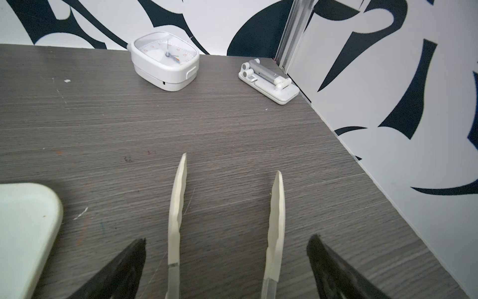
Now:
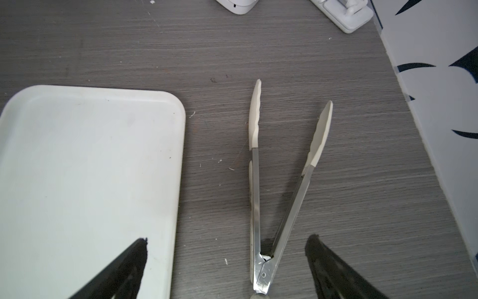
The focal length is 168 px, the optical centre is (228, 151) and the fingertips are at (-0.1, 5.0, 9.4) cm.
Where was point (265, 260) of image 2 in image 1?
out of view
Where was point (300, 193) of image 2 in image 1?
out of view
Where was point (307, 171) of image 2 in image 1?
[267, 291]
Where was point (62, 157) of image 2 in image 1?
out of view
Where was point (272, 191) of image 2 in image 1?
out of view
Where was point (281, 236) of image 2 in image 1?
out of view
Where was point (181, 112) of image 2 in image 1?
[54, 213]
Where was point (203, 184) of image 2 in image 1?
out of view
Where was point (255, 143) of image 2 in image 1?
[173, 256]
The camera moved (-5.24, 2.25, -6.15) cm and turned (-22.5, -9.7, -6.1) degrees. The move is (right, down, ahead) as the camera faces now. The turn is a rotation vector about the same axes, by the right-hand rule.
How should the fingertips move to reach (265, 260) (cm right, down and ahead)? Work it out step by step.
In image 1: out of view, so can't triangulate
Estimated depth: about 17.7 cm
Right of the camera: about 3.9 cm
Down from the camera: about 10.8 cm
Offset = (right, down, depth) - fingertips = (3.9, 10.8, 17.7) - (-0.1, 5.0, 9.4) = (4.0, 5.8, 8.3) cm
Between the fingers? no
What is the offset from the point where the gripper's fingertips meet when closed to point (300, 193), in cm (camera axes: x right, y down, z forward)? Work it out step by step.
In image 1: out of view, so can't triangulate
Estimated depth: about 19.4 cm
Right of the camera: about 8.4 cm
Down from the camera: about 4.7 cm
Offset = (right, down, depth) - fingertips = (8.4, 4.7, 19.4) - (-0.1, 5.0, 9.4) = (8.5, -0.3, 10.0) cm
Between the fingers? no
